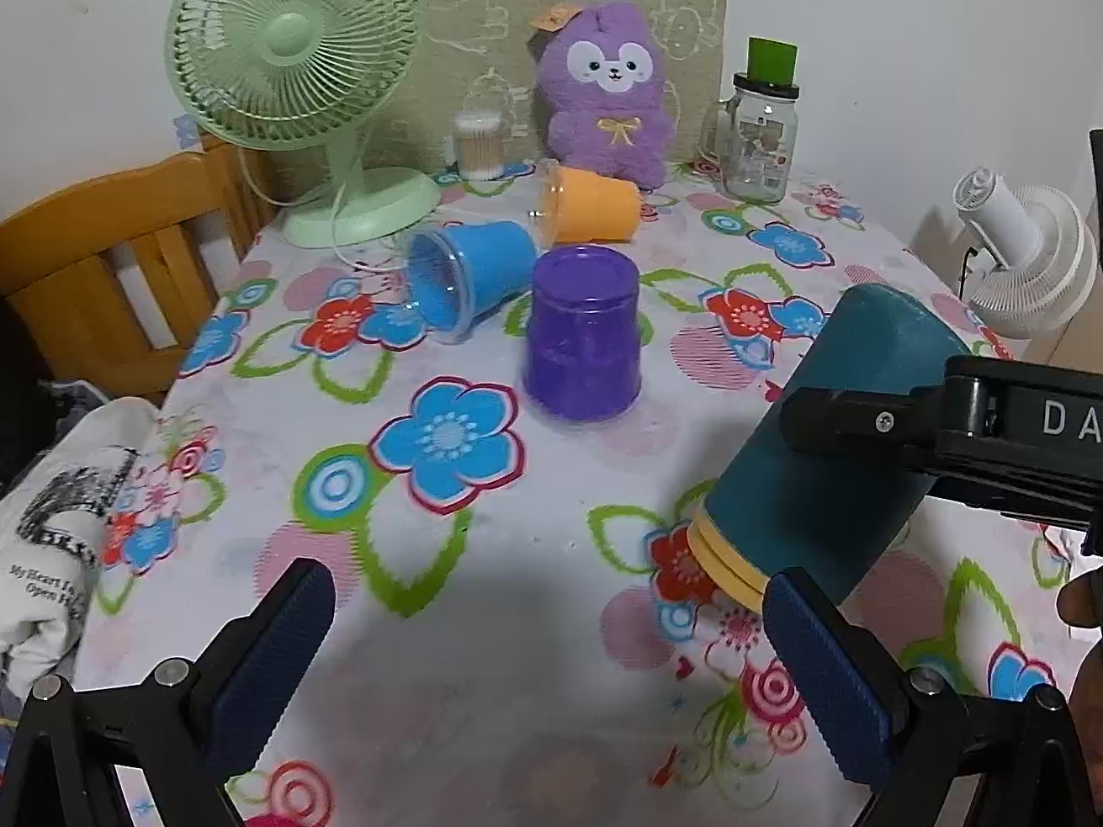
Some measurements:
(1) To centre the green fan in the next shot, should the wrist yaw left or right?
Options: right | left
Solution: left
(2) A shout from the camera bounces off each object. Which of the purple cup at (584, 346) or the orange cup at (580, 205) sends its echo back slower?
Options: the orange cup | the purple cup
Solution: the orange cup
(3) If the blue cup at (463, 273) drifted to the right in the image and the green fan didn't move, would the two get closer horizontally?
Options: yes | no
Solution: no
(4) A rope from the camera is just long enough to reach the blue cup at (463, 273). Would it reach the purple plush toy too?
Options: yes | no
Solution: no
